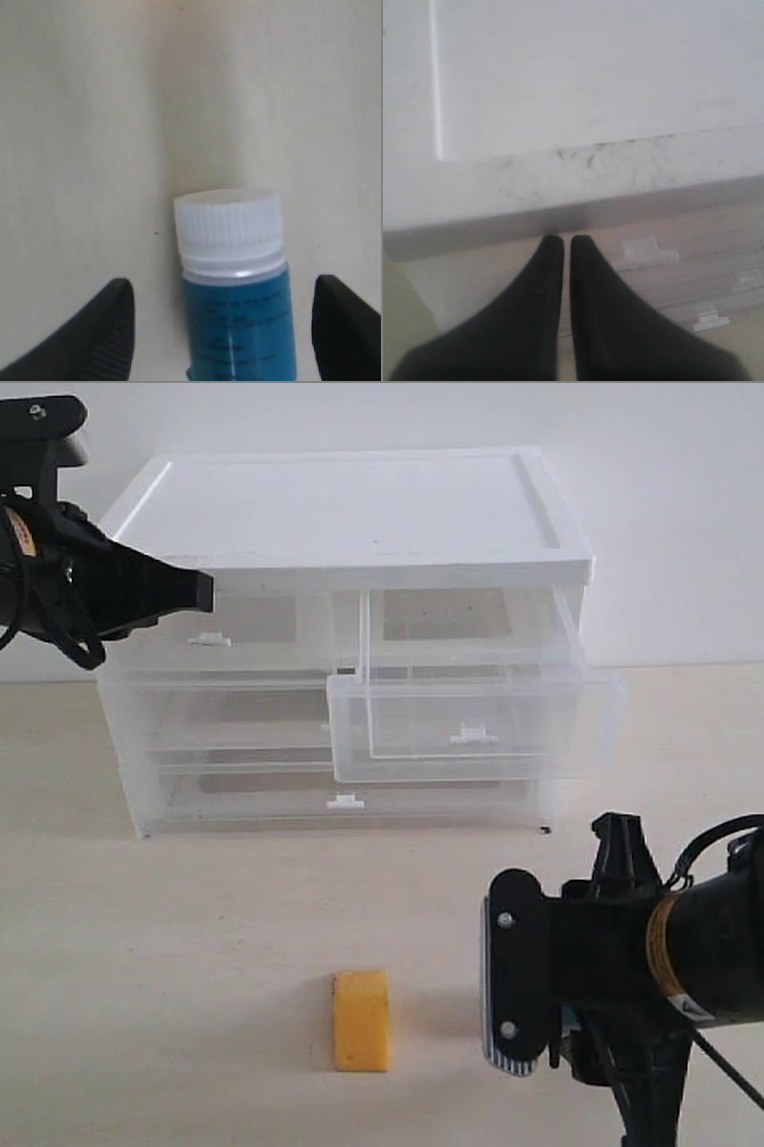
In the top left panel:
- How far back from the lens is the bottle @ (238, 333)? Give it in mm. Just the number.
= 134
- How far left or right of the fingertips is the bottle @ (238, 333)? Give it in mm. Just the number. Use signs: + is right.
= 4
